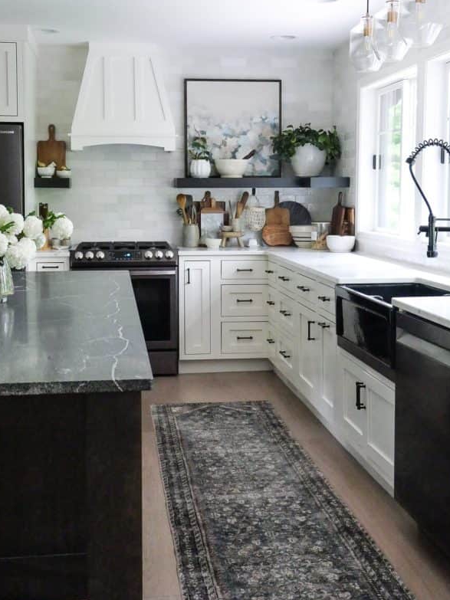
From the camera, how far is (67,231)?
131 inches

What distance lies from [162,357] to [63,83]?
2.33 meters

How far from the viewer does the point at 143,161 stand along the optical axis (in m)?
6.17

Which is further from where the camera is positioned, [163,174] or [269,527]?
[163,174]

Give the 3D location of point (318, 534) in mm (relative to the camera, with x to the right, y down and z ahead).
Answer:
(372, 934, 3084)

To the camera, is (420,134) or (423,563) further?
(420,134)

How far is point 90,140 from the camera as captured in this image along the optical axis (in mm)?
5749

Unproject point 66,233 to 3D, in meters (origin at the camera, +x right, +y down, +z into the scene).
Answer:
(-0.70, -0.29, 3.31)

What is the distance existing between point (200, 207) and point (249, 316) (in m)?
1.07

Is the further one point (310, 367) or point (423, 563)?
point (310, 367)

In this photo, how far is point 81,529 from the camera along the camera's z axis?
2.50m

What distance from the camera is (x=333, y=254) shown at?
18.1 ft

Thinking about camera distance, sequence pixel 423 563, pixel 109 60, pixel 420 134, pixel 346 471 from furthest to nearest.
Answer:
pixel 109 60 > pixel 420 134 > pixel 346 471 > pixel 423 563

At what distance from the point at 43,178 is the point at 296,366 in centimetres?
253

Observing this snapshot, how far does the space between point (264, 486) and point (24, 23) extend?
3656mm

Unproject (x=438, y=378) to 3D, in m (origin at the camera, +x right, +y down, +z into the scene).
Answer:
(0.75, 0.27, 2.70)

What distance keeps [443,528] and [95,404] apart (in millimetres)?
1544

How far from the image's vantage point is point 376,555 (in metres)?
2.90

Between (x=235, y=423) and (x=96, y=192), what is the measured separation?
99.3 inches

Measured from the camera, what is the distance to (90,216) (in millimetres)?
6161

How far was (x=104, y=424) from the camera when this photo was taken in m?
1.71

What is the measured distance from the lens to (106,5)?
4729mm

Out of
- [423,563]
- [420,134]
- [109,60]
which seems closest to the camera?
[423,563]
